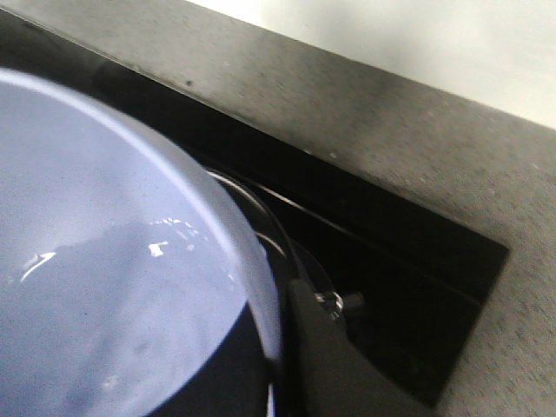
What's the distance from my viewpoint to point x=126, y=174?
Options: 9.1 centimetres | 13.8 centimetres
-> 13.8 centimetres
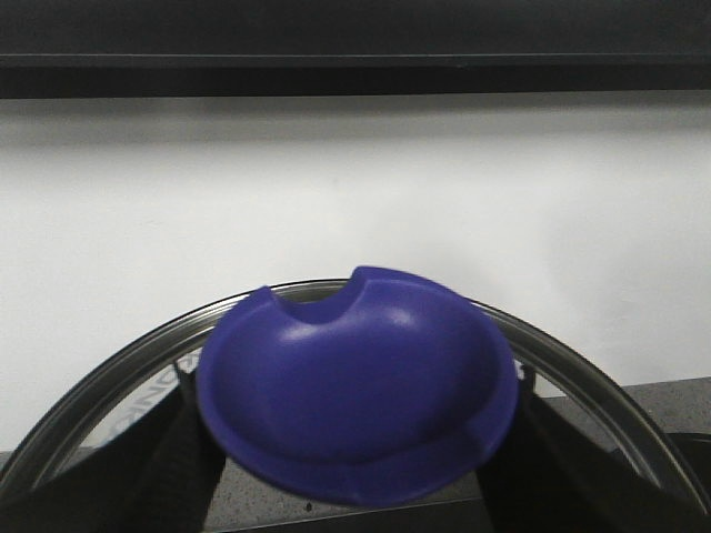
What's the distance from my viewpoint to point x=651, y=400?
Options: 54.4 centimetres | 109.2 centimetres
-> 54.4 centimetres
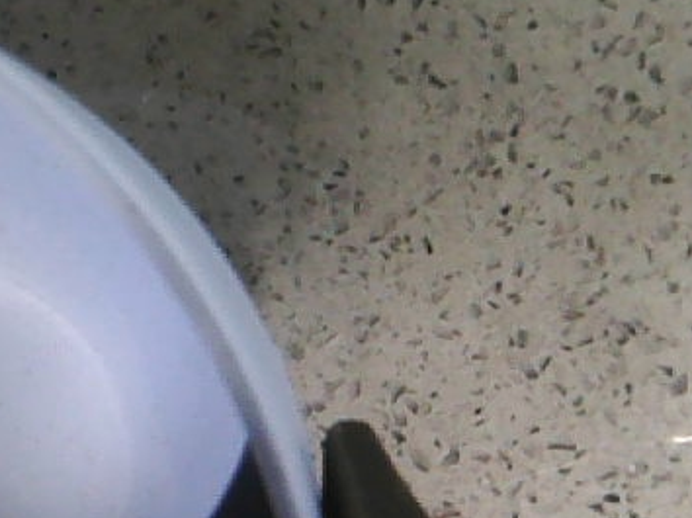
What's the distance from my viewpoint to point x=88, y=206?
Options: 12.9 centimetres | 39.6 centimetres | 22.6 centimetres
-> 12.9 centimetres
